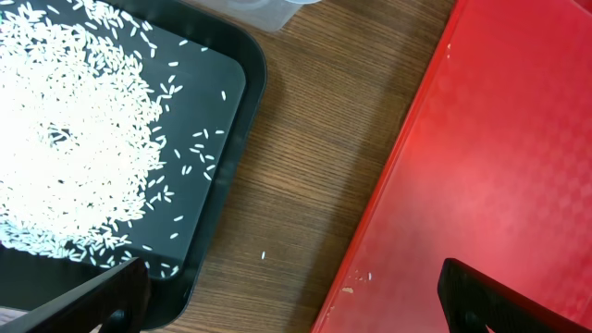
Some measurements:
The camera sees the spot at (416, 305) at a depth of 26.4 cm.
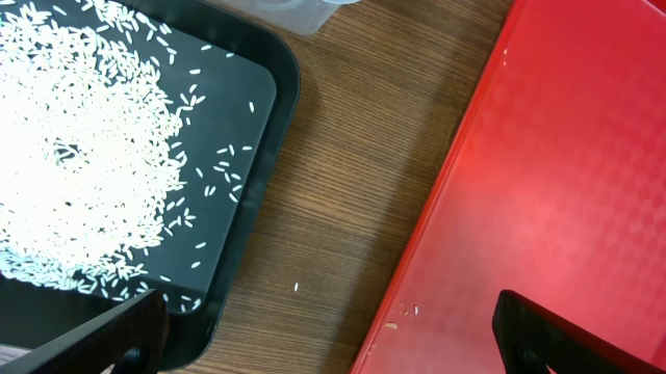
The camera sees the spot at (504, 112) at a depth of 23.3 cm.
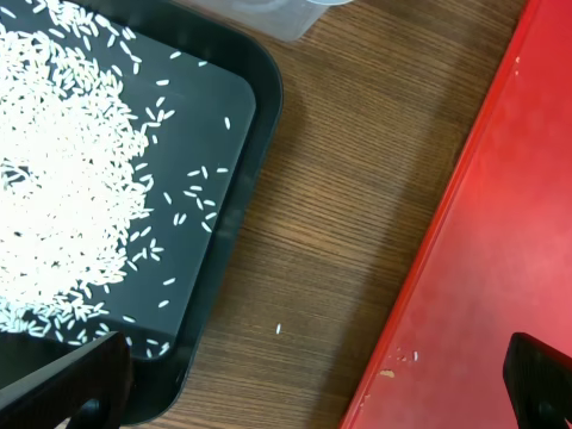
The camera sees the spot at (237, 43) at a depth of 16.9 cm.
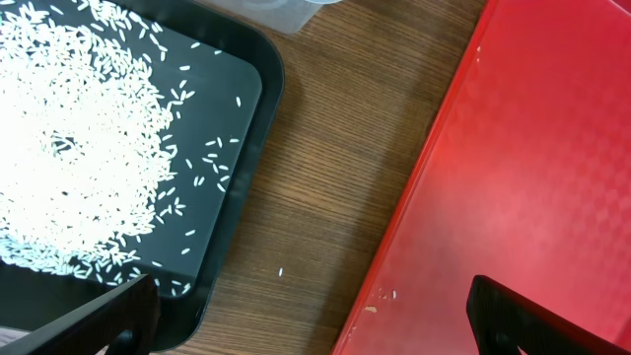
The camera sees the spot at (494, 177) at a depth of 24.7 cm.
